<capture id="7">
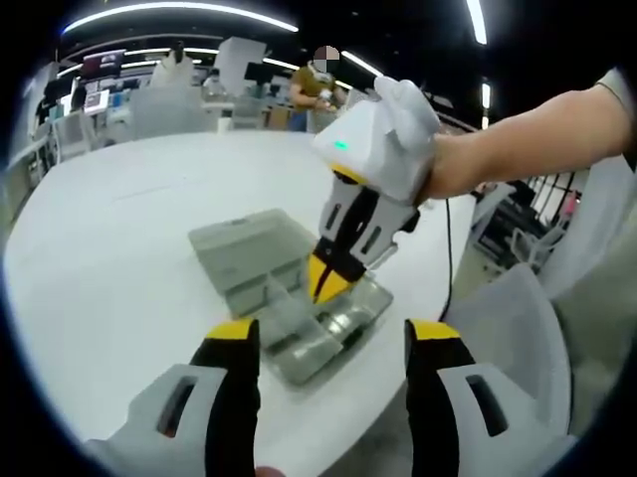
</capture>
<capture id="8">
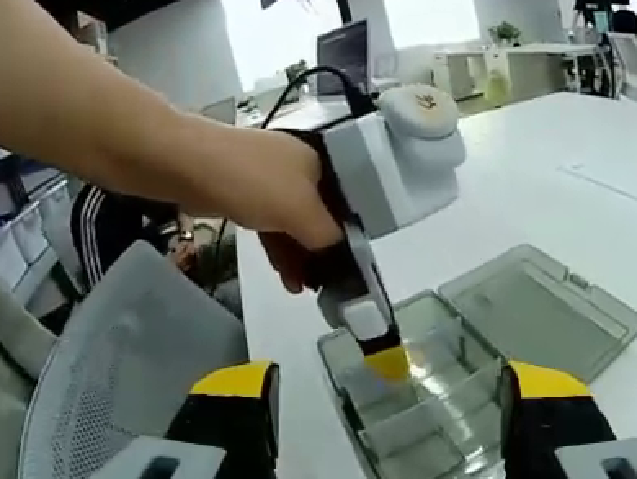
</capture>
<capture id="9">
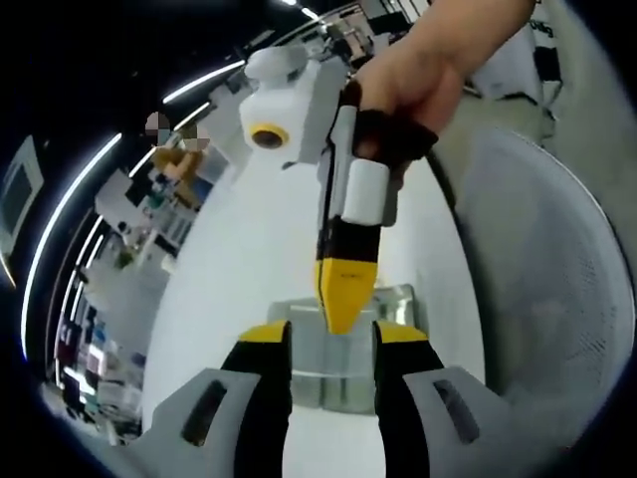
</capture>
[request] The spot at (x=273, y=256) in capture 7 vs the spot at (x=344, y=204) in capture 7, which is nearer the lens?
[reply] The spot at (x=344, y=204) in capture 7.
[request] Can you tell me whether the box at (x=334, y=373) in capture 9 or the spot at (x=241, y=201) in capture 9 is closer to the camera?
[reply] The box at (x=334, y=373) in capture 9.
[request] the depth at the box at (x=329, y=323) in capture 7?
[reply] Approximately 24.6 centimeters.
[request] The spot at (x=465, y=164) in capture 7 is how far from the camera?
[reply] Approximately 14.8 centimeters.
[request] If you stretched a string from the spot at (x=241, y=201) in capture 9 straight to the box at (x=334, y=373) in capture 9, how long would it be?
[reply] Approximately 74.8 centimeters.
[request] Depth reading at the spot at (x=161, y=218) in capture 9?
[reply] Approximately 220.3 centimeters.
